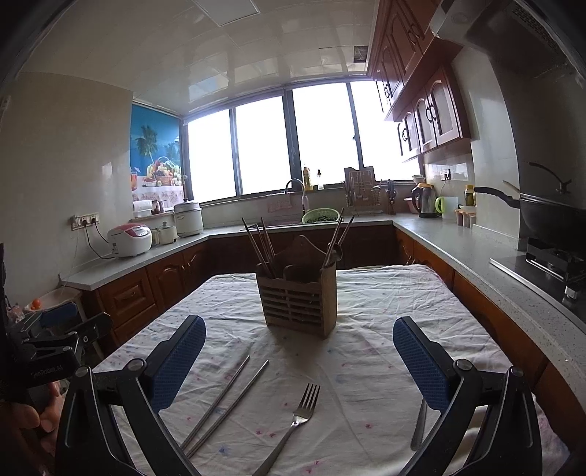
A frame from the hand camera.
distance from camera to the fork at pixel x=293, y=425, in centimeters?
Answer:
22 centimeters
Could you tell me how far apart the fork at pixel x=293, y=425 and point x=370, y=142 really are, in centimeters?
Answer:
234 centimeters
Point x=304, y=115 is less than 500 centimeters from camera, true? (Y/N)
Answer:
Y
